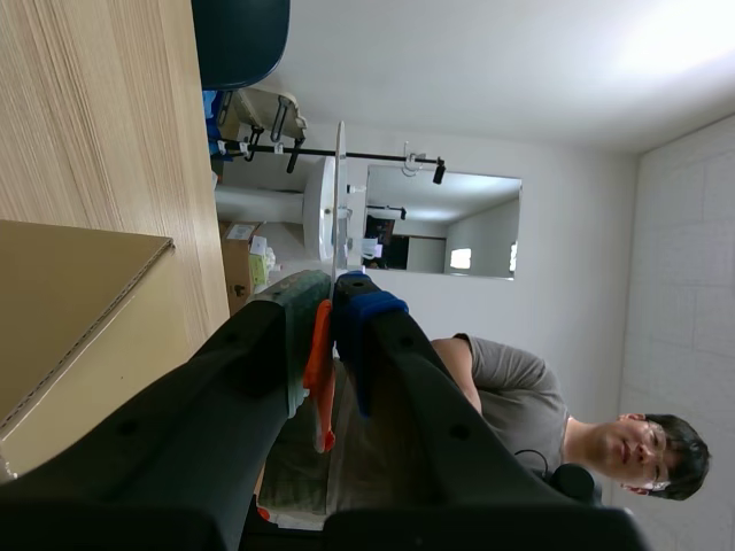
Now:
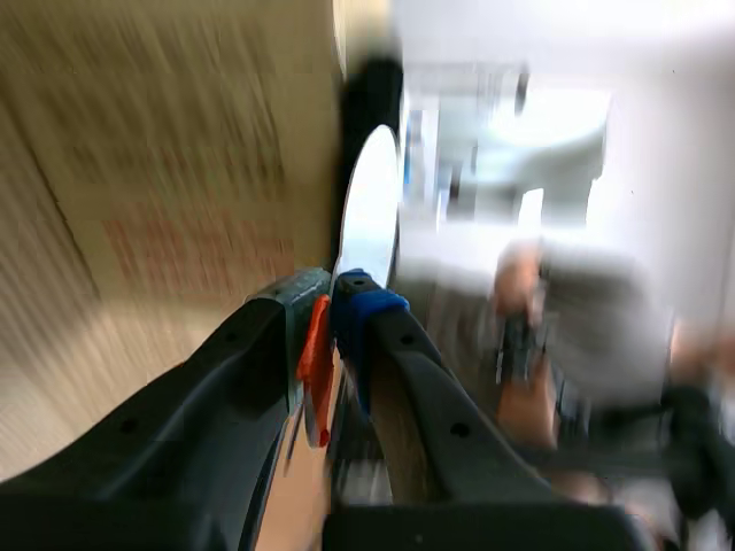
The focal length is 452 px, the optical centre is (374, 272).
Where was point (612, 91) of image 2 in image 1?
[530, 157]
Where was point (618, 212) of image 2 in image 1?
[538, 269]
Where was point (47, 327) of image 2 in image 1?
out of view
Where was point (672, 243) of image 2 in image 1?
[586, 298]
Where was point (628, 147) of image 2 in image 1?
[545, 209]
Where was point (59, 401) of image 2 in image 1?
out of view
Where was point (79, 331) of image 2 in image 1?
out of view
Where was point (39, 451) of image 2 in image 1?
out of view
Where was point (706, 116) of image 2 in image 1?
[611, 183]
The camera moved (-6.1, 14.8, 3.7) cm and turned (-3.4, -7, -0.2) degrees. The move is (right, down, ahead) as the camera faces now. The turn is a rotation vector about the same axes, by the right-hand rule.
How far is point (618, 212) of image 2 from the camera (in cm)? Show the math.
Same point in image 1: (538, 269)
Lens distortion: small
Without the rotation = (538, 269) rotated by (3.4, 7, 0.2) degrees = (604, 242)
Disparity in y = 242 - 212 = 30 px
Pixels from centre = 242 - 272 = -30 px
Depth = (focal length × move down - pixels from centre × move ahead) / disparity = (452 × 14.8 - (-30) × 3.7) / 30 = (6689.6 - (-111)) / 30 = 6800.6 / 30 = 226.7 cm
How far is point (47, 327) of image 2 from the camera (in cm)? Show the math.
Same point in image 1: out of view, so can't triangulate
Depth by eye ≈ 16.1 cm
